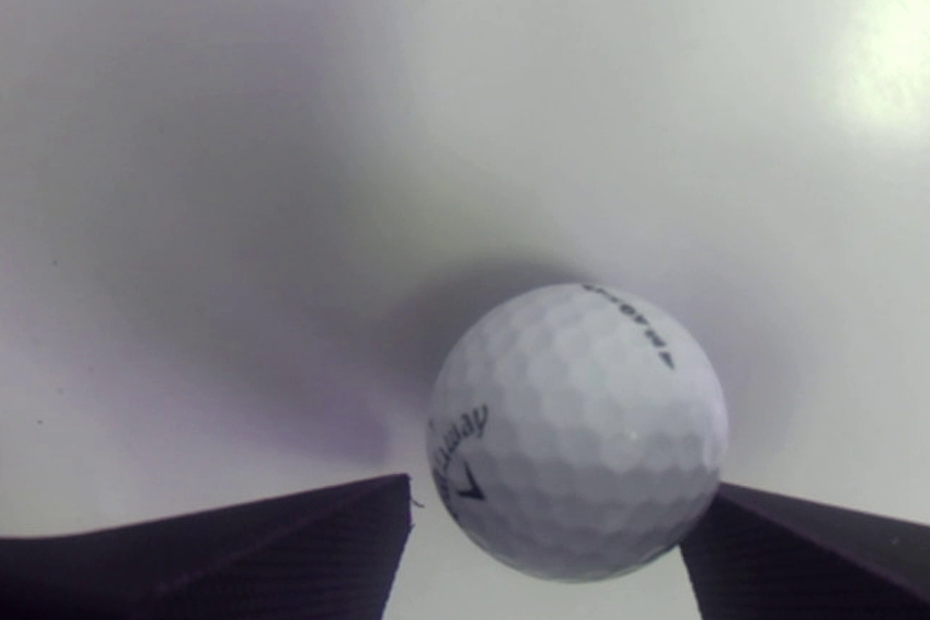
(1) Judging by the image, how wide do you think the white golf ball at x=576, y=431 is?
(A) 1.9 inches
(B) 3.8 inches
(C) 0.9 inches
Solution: A
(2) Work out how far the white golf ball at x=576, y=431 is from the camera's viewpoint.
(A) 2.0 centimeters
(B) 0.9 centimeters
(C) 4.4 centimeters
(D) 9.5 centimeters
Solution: D
